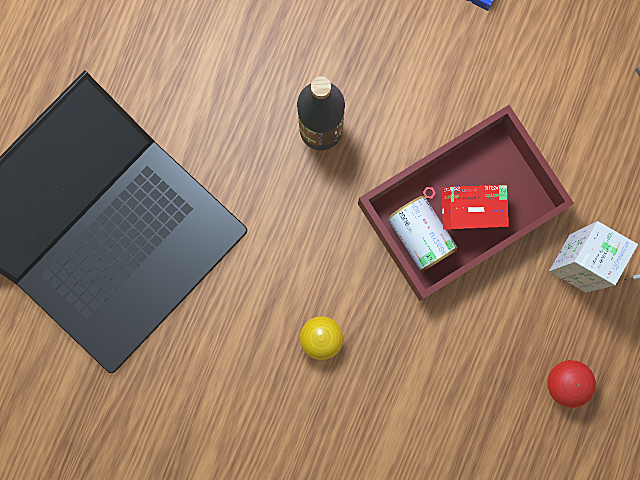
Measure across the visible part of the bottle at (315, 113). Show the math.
True size: about 7.1 cm
Edges: (298, 113), (343, 113)
Size in pixels = 343 - 298 = 45 px
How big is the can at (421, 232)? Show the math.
True size: about 11.0 cm
Edges: (404, 205), (440, 260)
Size in pixels = sqrt((440 - 404)^2 + (260 - 205)^2) = 66 px
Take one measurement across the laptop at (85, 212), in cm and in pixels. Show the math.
True size: about 38.7 cm
Edges: (13, 142), (178, 304)
Size in pixels = sqrt((178 - 13)^2 + (304 - 142)^2) = 231 px
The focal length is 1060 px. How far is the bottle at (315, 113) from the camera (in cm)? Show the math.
Depth = focal length * true size / size in pixels = 1060 * 7.1 / 45 = 167.2 cm
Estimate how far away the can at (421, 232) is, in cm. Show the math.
Depth = focal length * true size / size in pixels = 1060 * 11.0 / 66 = 176.7 cm
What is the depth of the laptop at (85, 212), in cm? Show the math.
Depth = focal length * true size / size in pixels = 1060 * 38.7 / 231 = 177.6 cm
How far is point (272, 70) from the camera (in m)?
1.88
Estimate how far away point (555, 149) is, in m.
1.87
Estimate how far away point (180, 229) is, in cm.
184.0
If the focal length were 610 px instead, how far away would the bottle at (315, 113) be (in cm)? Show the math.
Depth = focal length * true size / size in pixels = 610 * 7.1 / 45 = 96.2 cm
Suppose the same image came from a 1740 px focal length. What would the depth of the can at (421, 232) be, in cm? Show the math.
Depth = focal length * true size / size in pixels = 1740 * 11.0 / 66 = 290.0 cm
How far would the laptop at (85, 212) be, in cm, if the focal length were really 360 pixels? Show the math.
Depth = focal length * true size / size in pixels = 360 * 38.7 / 231 = 60.3 cm
